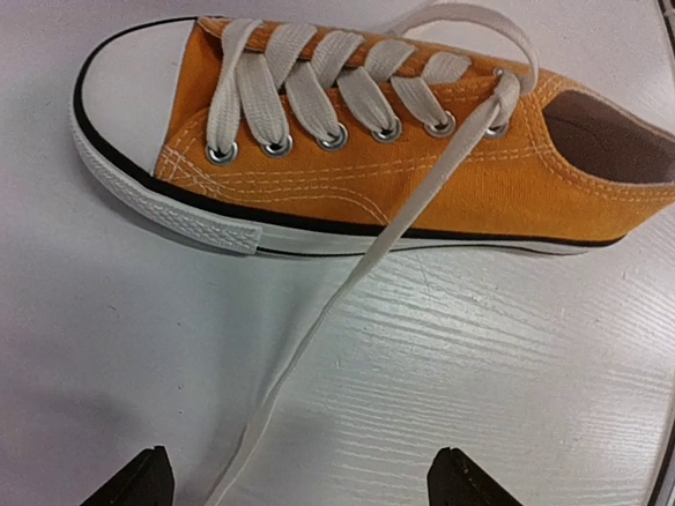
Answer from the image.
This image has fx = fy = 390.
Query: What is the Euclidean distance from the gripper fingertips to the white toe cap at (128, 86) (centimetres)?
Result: 12.6 cm.
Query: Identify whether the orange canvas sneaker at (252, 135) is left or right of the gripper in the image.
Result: Left, I think.
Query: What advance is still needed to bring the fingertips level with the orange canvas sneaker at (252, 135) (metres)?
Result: 0.057 m or so.
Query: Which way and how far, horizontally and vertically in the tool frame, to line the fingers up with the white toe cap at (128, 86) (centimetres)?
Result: In the gripper's own frame, pointing the fingers straight at the white toe cap at (128, 86) calls for a shift of 5.8 cm left and 9.4 cm up.
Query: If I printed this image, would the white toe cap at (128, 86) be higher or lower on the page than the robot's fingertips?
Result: The white toe cap at (128, 86) is higher in the image.
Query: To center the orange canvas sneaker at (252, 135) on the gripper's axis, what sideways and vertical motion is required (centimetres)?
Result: Move the gripper 1.7 cm left and 7.5 cm up.
